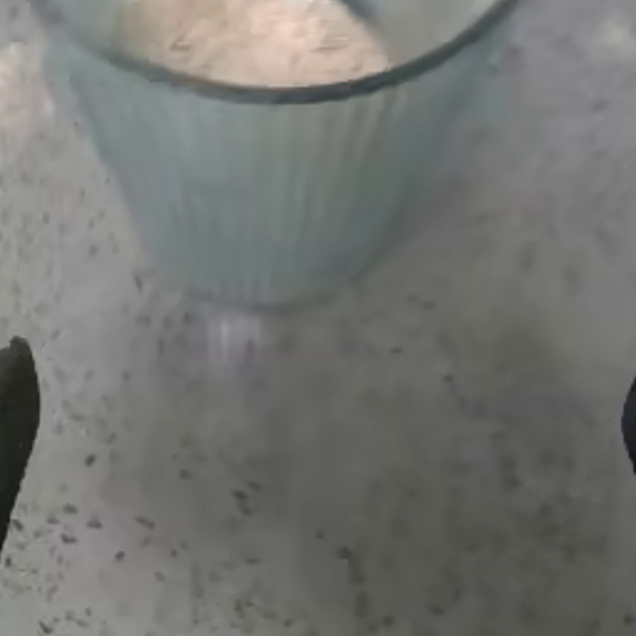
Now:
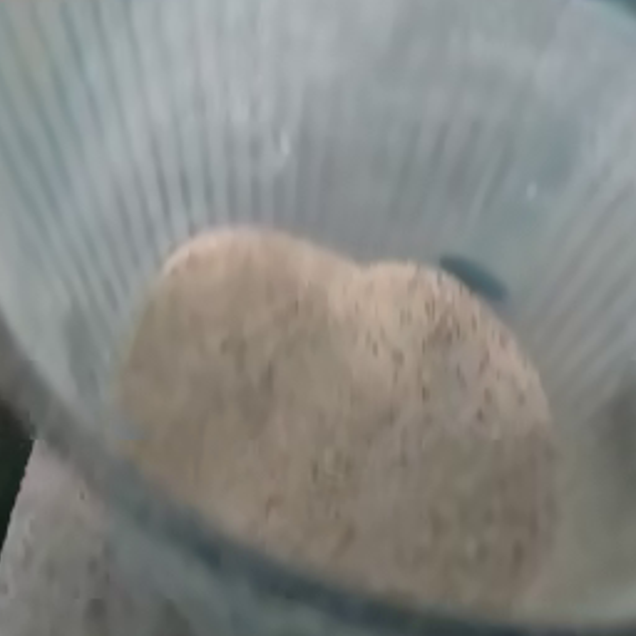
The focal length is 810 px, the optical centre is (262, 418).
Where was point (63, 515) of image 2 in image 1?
[70, 191]
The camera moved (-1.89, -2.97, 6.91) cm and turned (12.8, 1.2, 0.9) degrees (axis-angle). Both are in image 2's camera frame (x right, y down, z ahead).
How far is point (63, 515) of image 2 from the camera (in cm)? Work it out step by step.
In image 1: (70, 191)
Lens distortion: small
Without the rotation = (70, 191) rotated by (-12.8, -1.2, -0.9) degrees = (57, 380)
Shift in y = 380 - 515 = -135 px
Pixels from centre = 380 - 418 = -38 px
Depth = (focal length * move down - pixels from centre * move ahead) / shift = (810 * (-2.97) - (-38) * 6.91) / (-135) = (-2405.7 - (-262.58)) / (-135) = -2143.12 / (-135) = 15.9 cm
